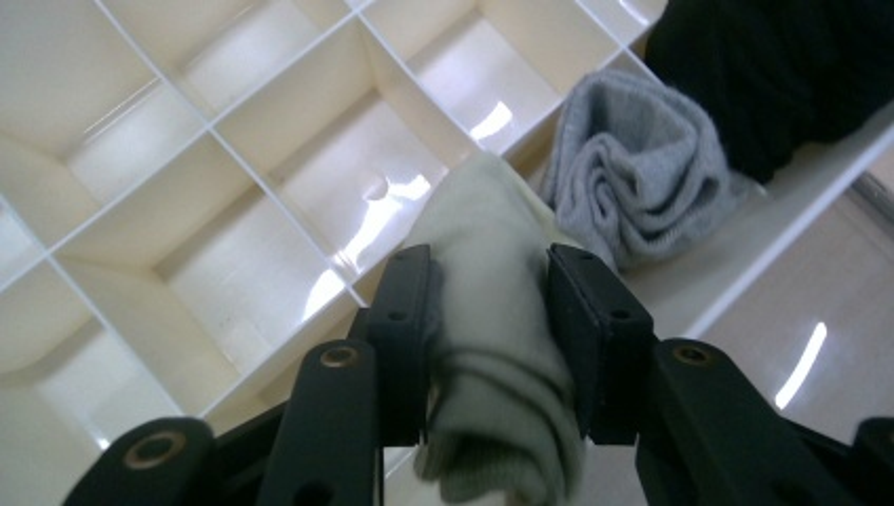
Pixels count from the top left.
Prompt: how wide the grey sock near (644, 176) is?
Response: 5.5 cm wide.

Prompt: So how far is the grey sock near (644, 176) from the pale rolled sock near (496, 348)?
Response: I get 6.1 cm.

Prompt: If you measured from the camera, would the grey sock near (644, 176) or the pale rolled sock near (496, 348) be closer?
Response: The closer one is the pale rolled sock.

